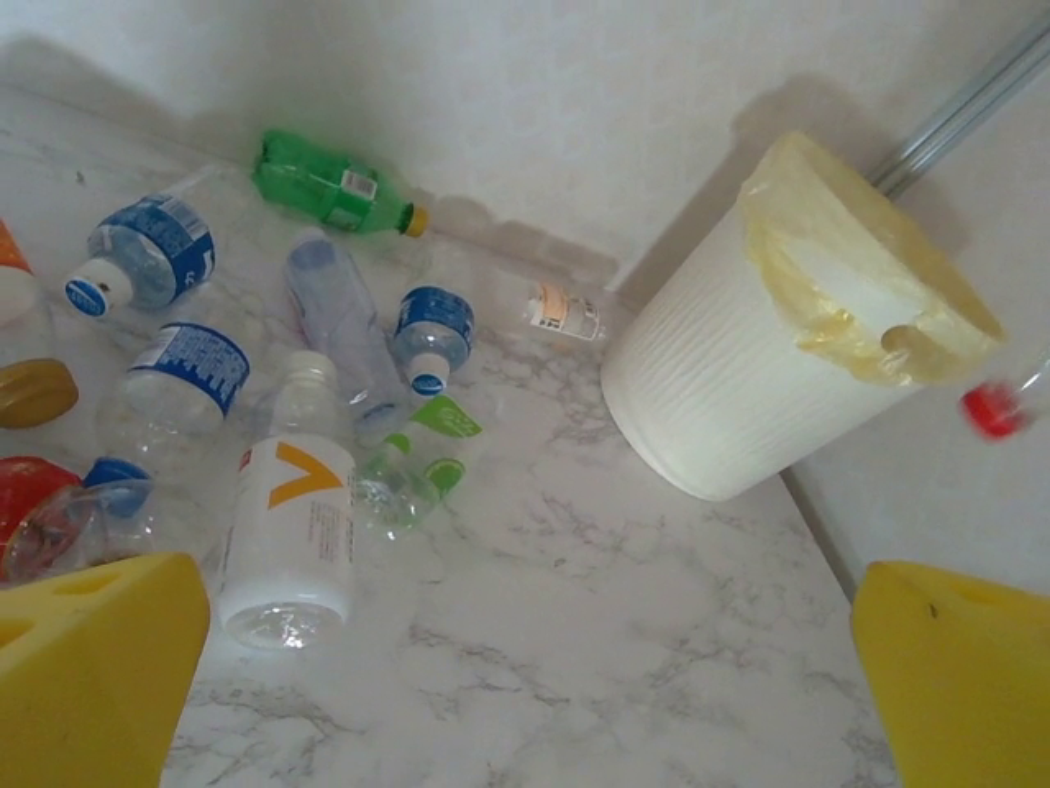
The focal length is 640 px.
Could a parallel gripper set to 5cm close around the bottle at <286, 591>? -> No.
